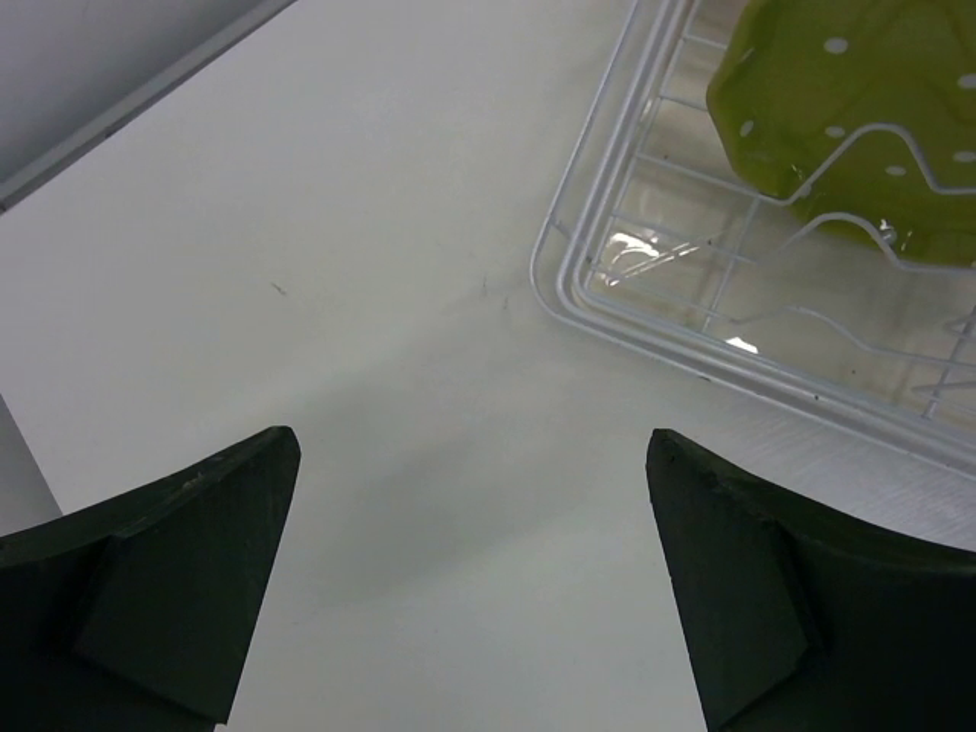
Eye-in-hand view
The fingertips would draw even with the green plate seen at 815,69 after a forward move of 131 mm.
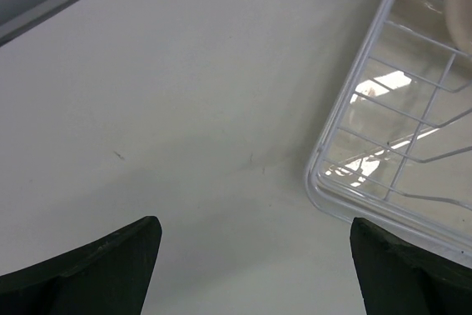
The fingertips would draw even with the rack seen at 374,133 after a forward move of 142 mm.
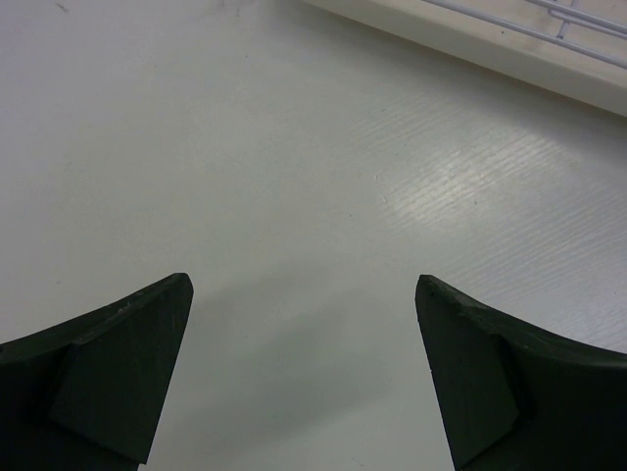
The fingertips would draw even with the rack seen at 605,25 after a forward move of 146 mm.
